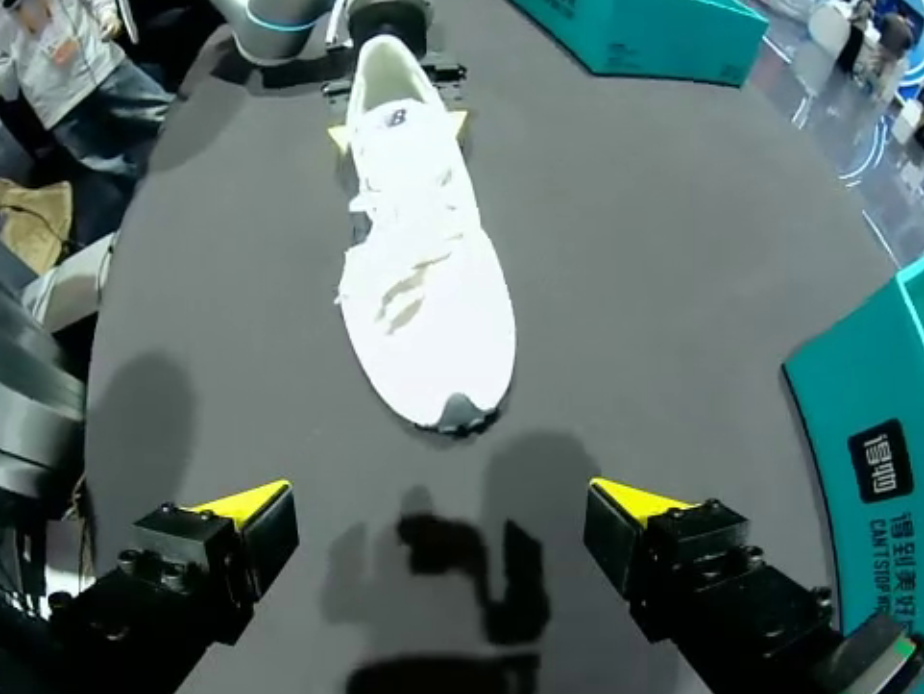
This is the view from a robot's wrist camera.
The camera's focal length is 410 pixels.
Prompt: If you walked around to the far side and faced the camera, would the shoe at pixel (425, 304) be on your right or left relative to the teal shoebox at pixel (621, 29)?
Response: Right

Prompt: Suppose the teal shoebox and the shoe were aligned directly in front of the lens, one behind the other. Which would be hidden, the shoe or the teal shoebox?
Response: The teal shoebox

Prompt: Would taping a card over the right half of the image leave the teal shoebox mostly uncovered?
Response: No

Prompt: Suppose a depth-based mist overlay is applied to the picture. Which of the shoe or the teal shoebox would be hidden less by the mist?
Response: The shoe

